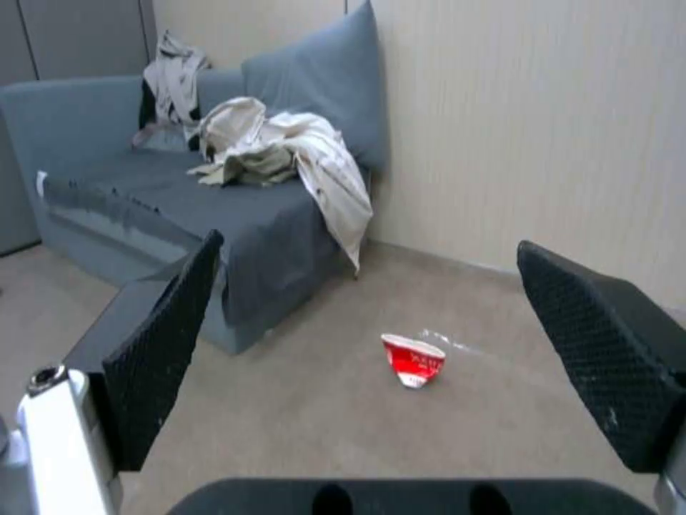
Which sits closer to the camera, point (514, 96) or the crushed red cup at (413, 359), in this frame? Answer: crushed red cup at (413, 359)
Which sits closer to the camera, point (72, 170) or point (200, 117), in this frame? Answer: point (72, 170)
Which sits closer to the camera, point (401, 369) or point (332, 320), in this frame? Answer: point (401, 369)
